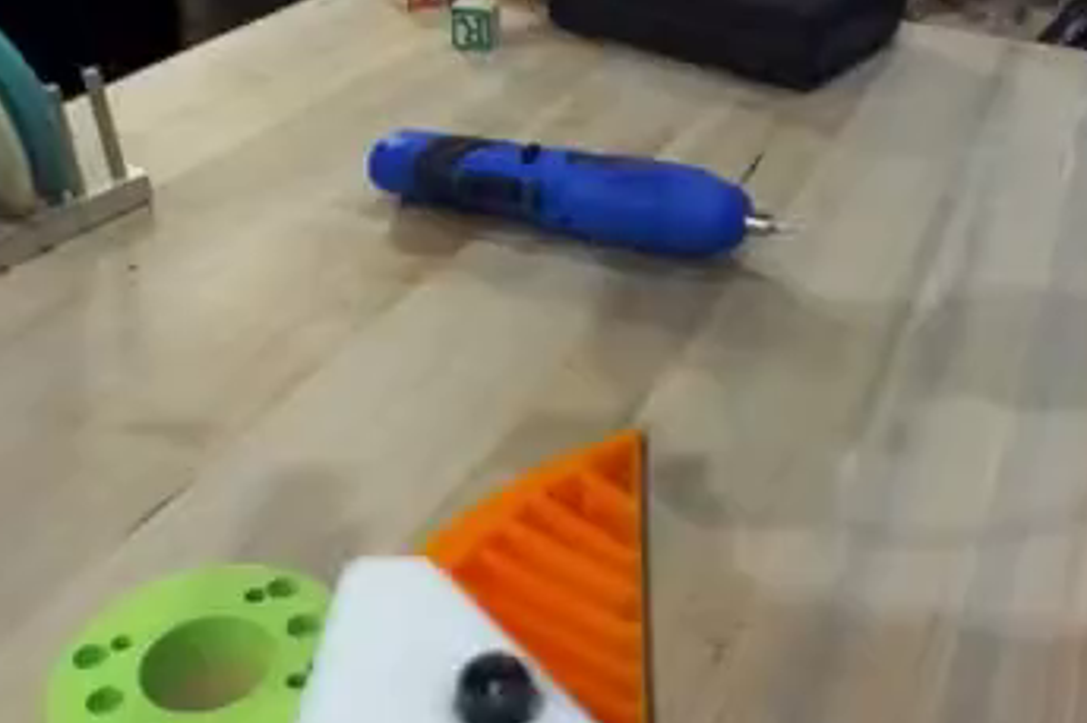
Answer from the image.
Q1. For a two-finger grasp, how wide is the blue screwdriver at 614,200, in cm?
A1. 4 centimetres

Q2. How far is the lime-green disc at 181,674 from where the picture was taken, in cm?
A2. 35 centimetres

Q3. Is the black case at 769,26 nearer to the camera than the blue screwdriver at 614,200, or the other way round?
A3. the blue screwdriver

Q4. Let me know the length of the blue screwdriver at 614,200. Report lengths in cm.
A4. 22 centimetres

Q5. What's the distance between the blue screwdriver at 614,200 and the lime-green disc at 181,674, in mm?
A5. 317 millimetres

